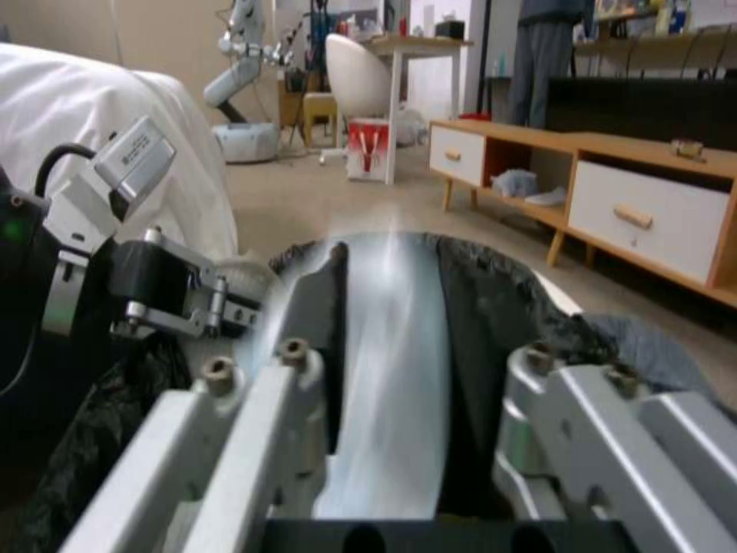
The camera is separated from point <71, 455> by 0.6ft.
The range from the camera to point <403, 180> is 8.6ft.
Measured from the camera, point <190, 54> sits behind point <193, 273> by 9.9ft.
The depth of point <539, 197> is 5.1ft.
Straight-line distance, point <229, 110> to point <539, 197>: 8.7ft.
